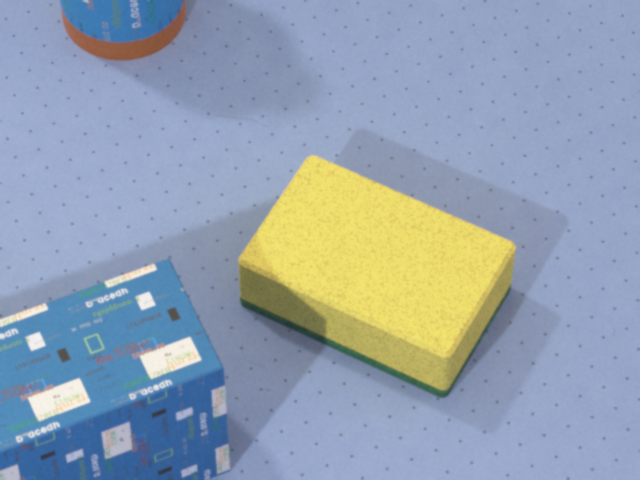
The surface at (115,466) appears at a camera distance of 106.1 cm.
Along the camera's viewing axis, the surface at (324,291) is 112.0 cm out.
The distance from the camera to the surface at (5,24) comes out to 125.9 cm.
